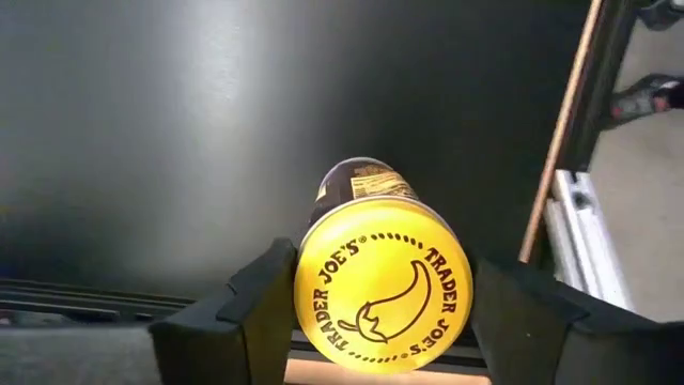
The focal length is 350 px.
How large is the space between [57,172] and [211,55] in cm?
11.1

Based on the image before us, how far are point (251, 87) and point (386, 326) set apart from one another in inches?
5.68

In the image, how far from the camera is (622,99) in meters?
0.19

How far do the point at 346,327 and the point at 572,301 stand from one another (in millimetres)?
52

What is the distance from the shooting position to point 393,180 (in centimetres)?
11.7

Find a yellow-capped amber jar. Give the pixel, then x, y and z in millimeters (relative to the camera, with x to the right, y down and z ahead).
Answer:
(384, 289), at (10, 23, 87)

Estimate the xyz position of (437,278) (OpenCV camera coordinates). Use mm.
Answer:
(23, 21, 86)

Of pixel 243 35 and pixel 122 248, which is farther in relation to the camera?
pixel 122 248

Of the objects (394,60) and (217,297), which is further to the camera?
(394,60)

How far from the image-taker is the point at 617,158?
199mm

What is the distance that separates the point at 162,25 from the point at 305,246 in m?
0.15

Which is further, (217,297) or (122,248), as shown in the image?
(122,248)

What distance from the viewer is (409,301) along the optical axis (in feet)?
0.29

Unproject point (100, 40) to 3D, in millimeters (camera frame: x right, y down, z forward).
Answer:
(-124, -79, 174)

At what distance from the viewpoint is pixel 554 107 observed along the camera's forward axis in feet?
0.63

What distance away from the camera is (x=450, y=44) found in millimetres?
181

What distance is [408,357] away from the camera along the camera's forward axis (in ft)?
0.30

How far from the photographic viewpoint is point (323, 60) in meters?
0.18
